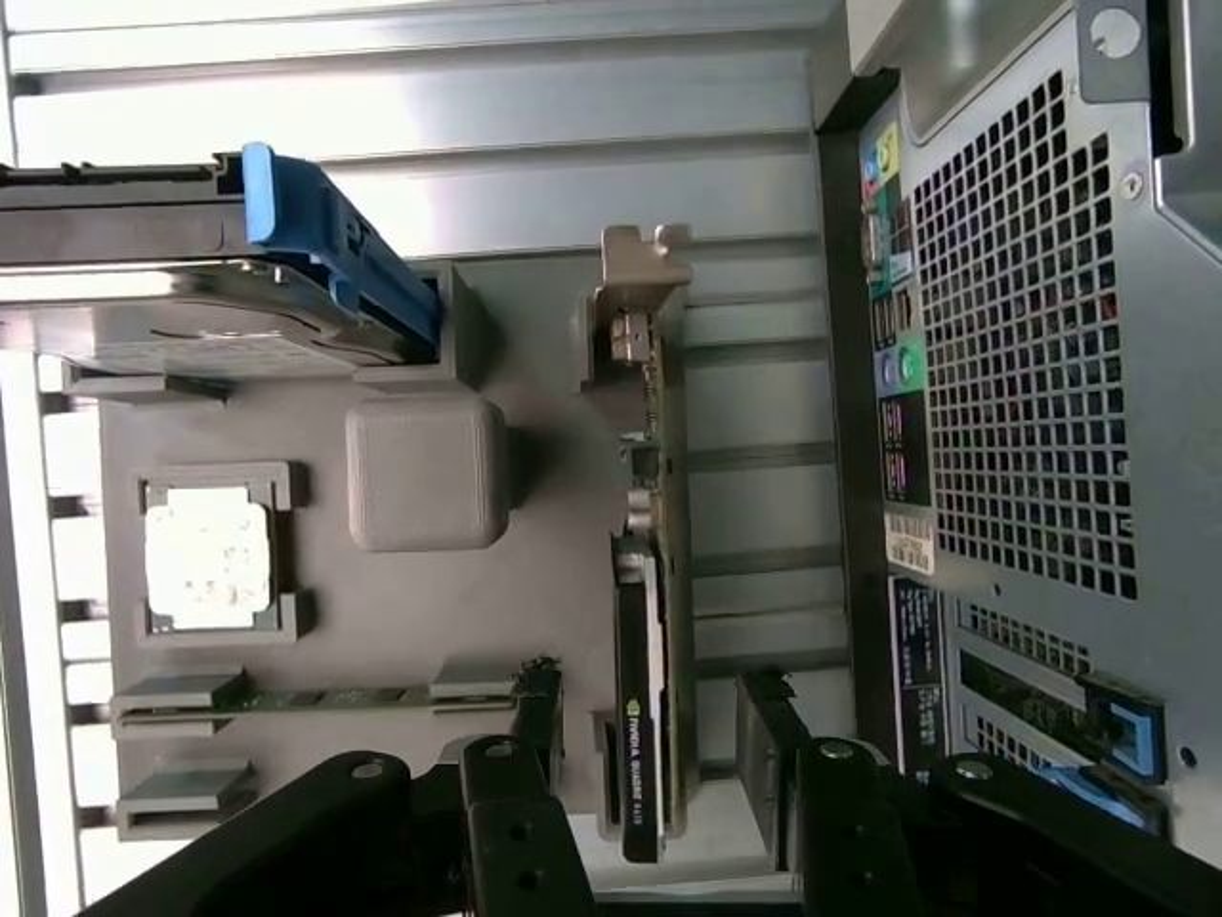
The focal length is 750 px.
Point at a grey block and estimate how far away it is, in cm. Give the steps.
Location: (430, 453)
Opposite edges: (347, 477), (506, 470)
Size in pixels = √((506 - 347)² + (477 - 470)²) = 159 px
Actual size ≈ 3.0 cm
Distance = focal length × actual size / size in pixels = 750 × 3.0 / 159 = 14.2 cm
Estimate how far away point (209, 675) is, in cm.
27.7
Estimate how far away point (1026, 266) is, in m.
0.175
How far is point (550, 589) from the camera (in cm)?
28.3
